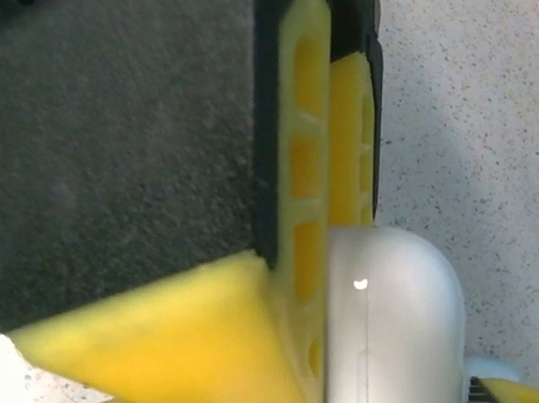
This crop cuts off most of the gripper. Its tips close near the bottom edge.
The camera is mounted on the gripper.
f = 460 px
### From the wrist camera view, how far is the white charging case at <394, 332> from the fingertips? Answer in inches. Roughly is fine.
1 inch

